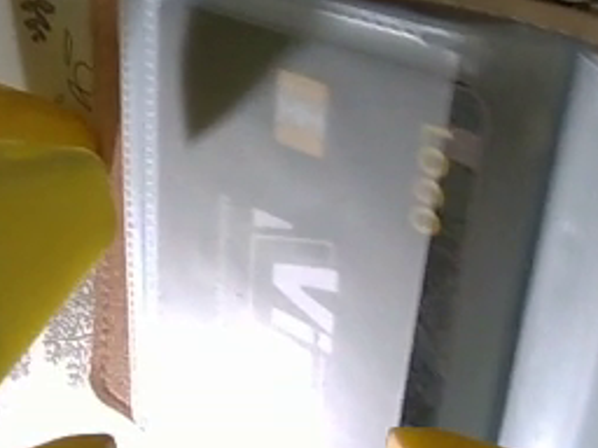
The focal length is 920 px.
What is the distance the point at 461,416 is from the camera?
0.448ft

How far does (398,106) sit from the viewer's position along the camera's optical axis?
0.409 ft

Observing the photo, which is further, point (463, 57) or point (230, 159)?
point (230, 159)

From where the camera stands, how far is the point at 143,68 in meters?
0.15

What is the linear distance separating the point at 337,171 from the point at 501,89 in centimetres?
2.7

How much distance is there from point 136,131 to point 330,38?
0.149ft

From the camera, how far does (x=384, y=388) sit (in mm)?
143

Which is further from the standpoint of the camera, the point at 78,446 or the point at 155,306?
the point at 155,306

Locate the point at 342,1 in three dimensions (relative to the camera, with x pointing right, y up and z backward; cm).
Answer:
(0.6, 3.1, -12.4)

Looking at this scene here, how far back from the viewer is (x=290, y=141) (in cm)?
13.5

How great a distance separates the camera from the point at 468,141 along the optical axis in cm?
12.1

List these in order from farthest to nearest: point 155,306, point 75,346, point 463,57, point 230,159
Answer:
point 75,346 > point 155,306 > point 230,159 > point 463,57

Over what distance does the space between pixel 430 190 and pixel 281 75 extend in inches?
1.08

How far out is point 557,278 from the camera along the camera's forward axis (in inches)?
4.71

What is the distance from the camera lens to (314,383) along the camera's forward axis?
150mm

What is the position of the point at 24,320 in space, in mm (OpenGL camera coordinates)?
(-39, -14, -128)

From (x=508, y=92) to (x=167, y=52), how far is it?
0.06m

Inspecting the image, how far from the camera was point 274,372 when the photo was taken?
0.505ft

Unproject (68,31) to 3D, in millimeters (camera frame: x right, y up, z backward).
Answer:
(-43, 36, -164)

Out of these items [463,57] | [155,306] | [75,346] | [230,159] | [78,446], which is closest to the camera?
[78,446]

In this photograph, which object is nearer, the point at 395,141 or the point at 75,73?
the point at 395,141

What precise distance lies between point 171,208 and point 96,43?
0.110 ft

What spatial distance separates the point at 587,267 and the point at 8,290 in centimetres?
7.6
